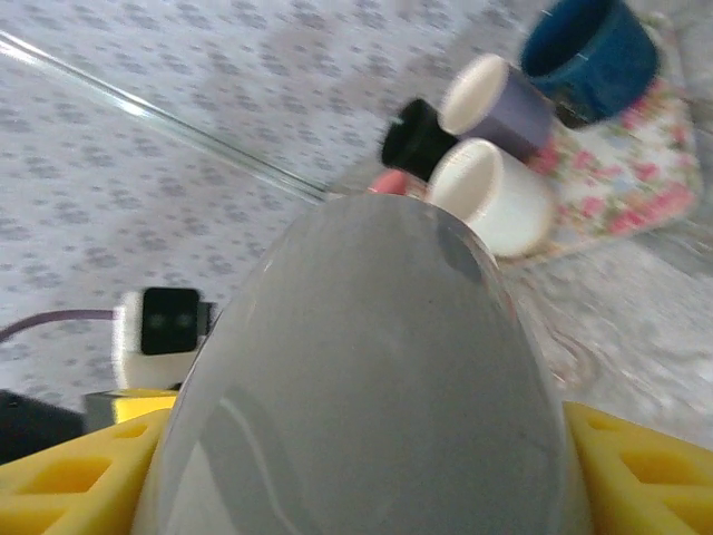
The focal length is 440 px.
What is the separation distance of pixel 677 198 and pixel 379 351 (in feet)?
1.18

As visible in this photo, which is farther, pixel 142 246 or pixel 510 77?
pixel 142 246

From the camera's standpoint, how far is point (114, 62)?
739 millimetres

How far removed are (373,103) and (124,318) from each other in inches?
23.29

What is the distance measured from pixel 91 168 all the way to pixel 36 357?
1.072 ft

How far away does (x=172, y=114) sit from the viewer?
0.84m

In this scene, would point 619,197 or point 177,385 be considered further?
point 619,197

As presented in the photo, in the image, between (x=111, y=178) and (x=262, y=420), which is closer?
(x=262, y=420)

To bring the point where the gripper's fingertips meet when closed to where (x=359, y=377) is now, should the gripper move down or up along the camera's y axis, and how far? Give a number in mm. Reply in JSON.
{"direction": "up", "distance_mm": 20}

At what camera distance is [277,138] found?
34.01 inches

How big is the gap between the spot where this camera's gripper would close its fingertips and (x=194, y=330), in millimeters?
208

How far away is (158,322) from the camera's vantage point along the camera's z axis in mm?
257

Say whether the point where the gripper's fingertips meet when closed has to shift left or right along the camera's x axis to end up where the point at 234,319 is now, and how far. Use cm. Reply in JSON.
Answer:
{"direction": "left", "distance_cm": 2.3}

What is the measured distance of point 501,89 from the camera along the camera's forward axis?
404 mm

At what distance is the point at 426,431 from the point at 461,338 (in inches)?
0.66

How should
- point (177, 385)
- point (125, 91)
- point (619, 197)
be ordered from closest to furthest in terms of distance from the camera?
point (177, 385), point (619, 197), point (125, 91)

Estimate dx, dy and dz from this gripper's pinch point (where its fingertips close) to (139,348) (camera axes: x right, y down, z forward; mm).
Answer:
(-127, 11, 156)

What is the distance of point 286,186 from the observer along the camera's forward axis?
962 millimetres

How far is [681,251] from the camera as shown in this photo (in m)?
0.32

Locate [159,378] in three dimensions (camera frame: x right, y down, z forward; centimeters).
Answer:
(-12.0, 6.7, 26.1)

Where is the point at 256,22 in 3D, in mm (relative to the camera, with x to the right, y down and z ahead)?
(-147, -355, 625)

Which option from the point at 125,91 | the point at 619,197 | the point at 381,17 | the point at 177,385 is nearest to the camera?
the point at 177,385

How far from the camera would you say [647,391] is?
30.3cm

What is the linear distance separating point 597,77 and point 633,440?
36.5 centimetres

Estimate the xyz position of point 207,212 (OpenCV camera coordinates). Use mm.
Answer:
(-297, -110, 858)

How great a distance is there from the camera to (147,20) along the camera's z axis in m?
0.65

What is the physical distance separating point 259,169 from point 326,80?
0.29m
